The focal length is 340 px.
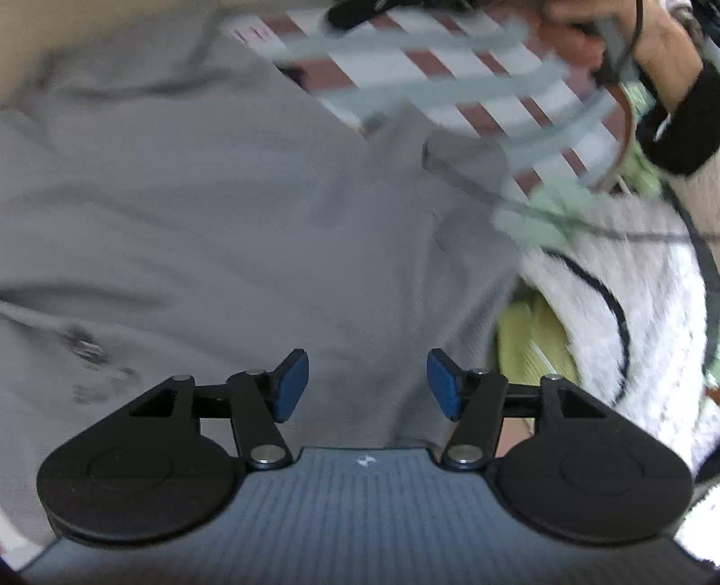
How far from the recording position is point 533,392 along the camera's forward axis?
9.1 centimetres

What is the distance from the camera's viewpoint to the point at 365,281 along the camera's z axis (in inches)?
11.11

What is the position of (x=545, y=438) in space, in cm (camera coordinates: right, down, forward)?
(4.1, 3.2, 6.4)

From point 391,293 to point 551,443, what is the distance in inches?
8.87

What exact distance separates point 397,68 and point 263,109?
0.828ft

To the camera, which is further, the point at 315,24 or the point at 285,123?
the point at 315,24

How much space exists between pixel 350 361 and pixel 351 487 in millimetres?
201

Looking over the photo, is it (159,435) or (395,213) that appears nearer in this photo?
(159,435)

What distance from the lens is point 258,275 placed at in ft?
0.837

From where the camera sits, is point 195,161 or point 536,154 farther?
point 536,154

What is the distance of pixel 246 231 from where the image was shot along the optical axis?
26.3 centimetres

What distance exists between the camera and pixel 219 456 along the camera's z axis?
6.0cm

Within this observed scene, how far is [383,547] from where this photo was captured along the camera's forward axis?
0.042 metres

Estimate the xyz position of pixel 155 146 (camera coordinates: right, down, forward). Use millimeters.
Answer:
(-205, -147, 253)

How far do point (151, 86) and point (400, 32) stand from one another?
46.1 centimetres

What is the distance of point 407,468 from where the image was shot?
61 millimetres

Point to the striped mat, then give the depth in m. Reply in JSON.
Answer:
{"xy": [450, 76], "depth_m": 0.483}

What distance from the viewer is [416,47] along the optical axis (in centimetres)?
48.1
